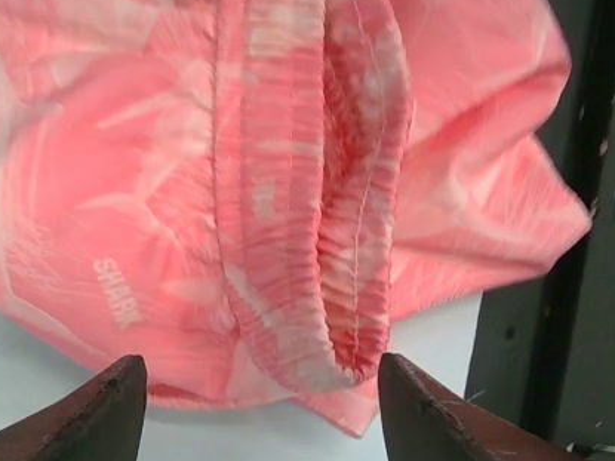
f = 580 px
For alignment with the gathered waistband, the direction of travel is right.
